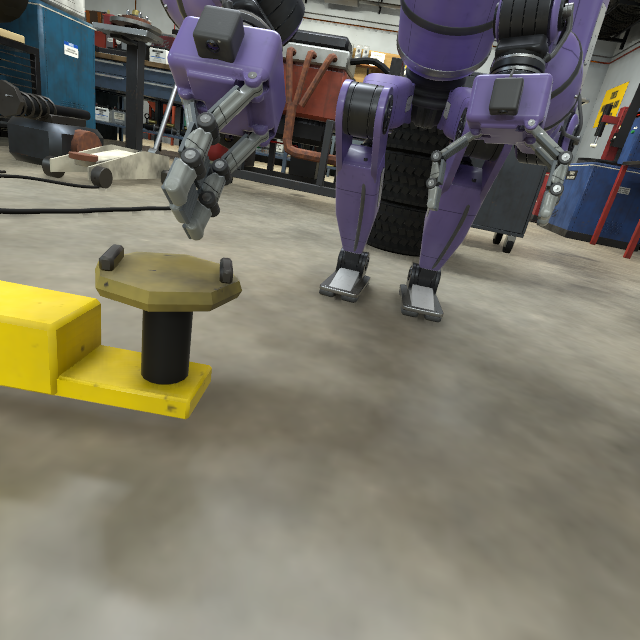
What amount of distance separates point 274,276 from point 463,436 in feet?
2.246

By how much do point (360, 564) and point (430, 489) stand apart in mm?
137

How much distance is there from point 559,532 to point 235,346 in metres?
0.501

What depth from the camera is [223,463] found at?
446mm

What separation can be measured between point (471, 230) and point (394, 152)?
173.1cm

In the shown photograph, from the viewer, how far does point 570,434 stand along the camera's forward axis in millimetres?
632

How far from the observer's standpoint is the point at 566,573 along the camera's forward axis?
39.4 centimetres

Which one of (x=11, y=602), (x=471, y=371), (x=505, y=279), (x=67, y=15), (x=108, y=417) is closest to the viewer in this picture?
(x=11, y=602)

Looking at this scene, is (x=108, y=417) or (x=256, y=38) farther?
(x=108, y=417)

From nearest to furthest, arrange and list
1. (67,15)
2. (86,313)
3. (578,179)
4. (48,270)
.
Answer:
(86,313), (48,270), (67,15), (578,179)

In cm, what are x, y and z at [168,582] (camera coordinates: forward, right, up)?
(32.0, -11.4, -19.8)

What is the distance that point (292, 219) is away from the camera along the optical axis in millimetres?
2082

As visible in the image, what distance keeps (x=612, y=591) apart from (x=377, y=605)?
22.7cm

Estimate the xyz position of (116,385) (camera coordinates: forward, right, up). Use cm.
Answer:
(41.8, -20.1, -6.5)

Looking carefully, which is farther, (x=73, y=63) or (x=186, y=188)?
(x=73, y=63)

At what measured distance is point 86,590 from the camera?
0.997 feet

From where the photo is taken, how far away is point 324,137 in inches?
92.59

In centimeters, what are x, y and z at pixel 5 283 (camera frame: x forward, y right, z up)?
(46.1, -34.2, 4.0)

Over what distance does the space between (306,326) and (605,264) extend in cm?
262.3

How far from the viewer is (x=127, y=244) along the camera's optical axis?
1149 mm

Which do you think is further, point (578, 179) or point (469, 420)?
point (578, 179)

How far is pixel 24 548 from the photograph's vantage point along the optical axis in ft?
1.063

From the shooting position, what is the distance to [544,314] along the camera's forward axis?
1256 mm
